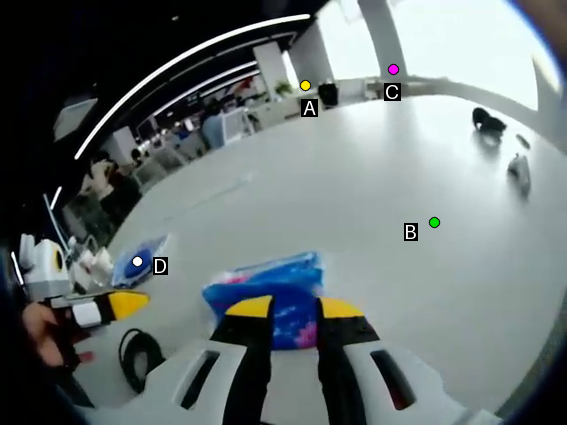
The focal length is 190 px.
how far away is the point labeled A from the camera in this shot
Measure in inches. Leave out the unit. 177.0
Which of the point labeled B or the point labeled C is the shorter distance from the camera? point labeled B
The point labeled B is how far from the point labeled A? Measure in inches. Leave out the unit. 225.6
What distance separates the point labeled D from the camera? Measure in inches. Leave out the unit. 12.5
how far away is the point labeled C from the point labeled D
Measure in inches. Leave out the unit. 123.5
